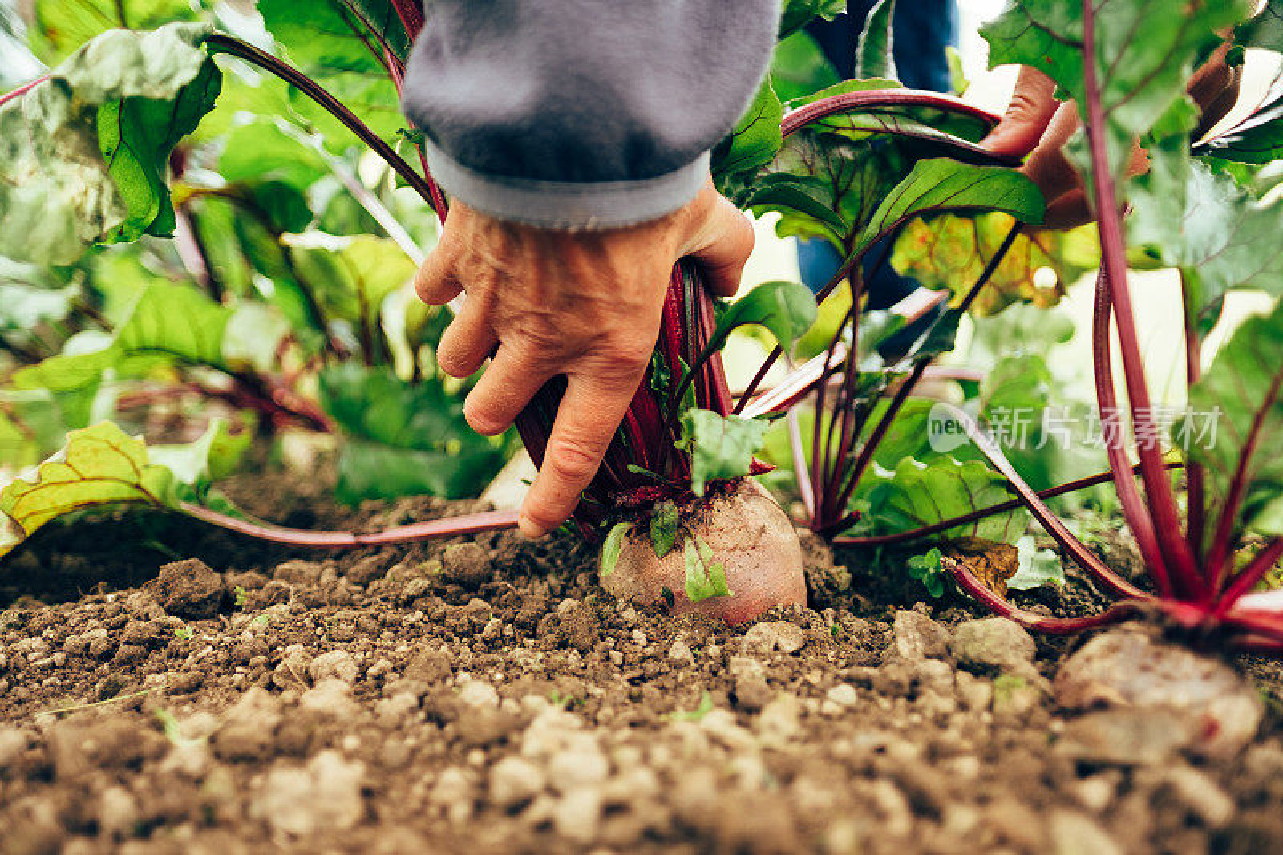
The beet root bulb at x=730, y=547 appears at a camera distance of 32.2 centimetres.
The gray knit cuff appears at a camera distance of 24.3 centimetres.
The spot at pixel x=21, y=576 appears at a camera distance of 38.9 centimetres.
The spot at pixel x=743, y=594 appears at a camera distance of 32.2 centimetres.
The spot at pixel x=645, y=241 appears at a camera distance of 26.2 centimetres.
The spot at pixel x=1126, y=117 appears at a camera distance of 25.8 centimetres.
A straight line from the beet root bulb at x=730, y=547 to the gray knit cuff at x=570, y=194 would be 14.7 centimetres long.
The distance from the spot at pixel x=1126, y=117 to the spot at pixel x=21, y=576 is 47.8 centimetres.
